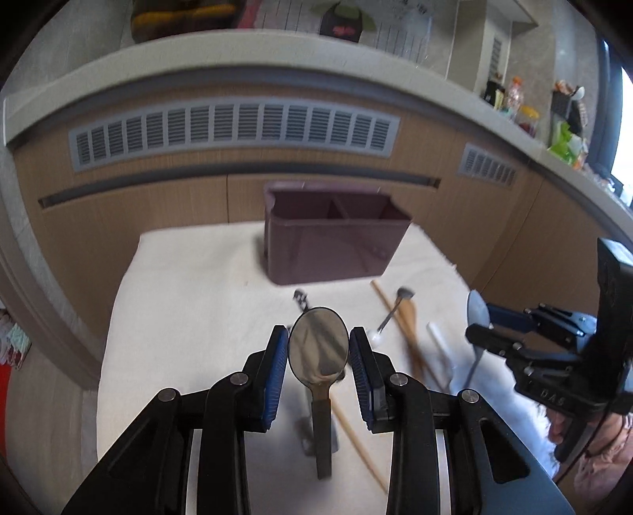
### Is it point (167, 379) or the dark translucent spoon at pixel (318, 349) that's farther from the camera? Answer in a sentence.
From the camera's viewpoint, the farther of point (167, 379) and the dark translucent spoon at pixel (318, 349) is point (167, 379).

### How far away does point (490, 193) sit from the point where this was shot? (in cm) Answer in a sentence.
Along the camera's viewing axis, point (490, 193) is 55 centimetres out.

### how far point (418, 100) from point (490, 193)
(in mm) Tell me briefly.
Straight-line distance, point (418, 100) to point (490, 193): 383 millimetres.

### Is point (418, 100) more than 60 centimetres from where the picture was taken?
No.

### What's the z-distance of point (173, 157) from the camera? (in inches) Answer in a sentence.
Along the camera's viewing axis, point (173, 157) is 12 inches out.

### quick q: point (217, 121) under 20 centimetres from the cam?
No.

